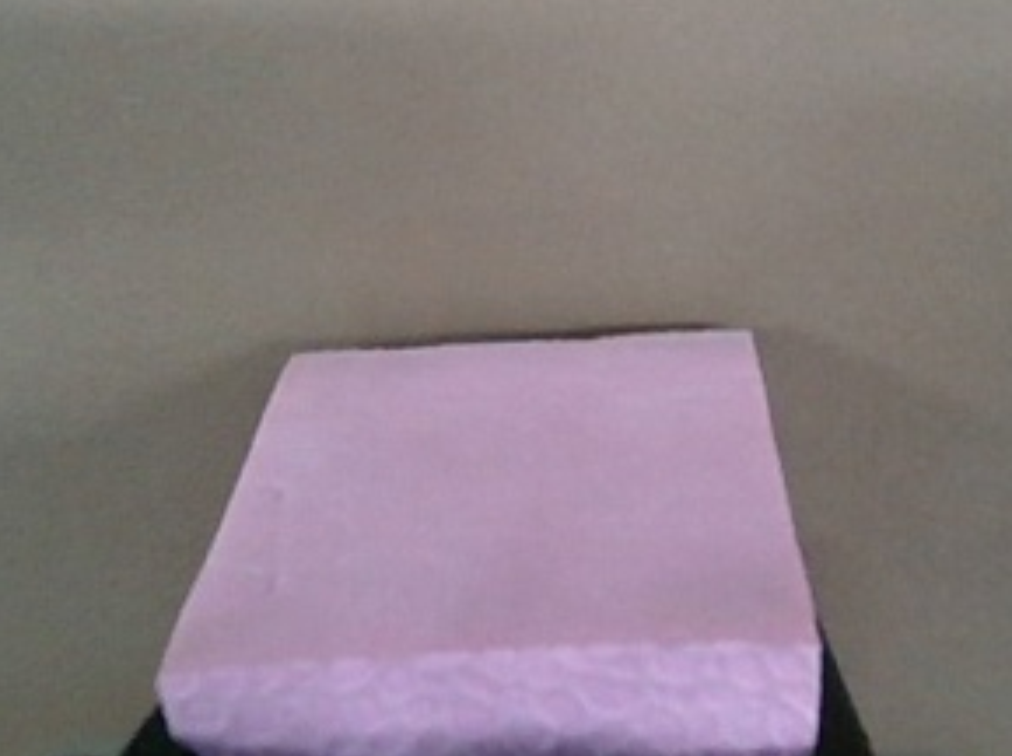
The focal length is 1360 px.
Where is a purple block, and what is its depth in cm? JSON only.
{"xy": [484, 680], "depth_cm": 12.3}
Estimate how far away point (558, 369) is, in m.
0.17
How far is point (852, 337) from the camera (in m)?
0.18
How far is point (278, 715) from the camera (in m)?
0.12
